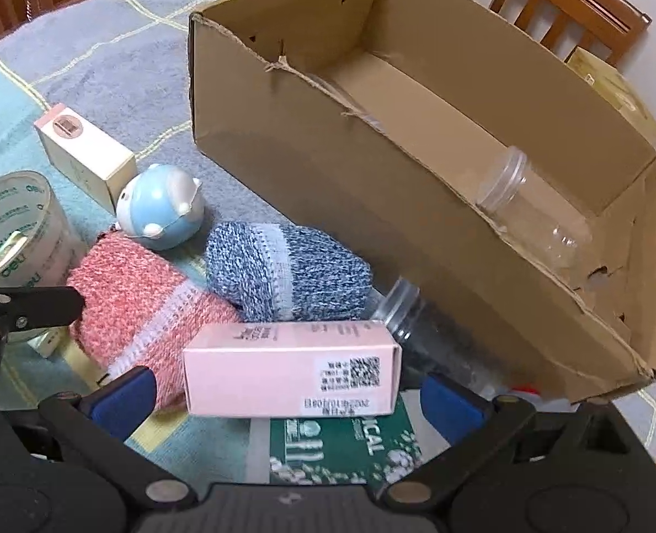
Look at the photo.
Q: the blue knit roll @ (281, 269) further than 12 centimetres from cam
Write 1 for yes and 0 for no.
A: 1
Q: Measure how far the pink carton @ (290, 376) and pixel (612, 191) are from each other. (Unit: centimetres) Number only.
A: 32.9
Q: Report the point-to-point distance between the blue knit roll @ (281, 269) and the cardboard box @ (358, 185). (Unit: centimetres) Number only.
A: 5.4
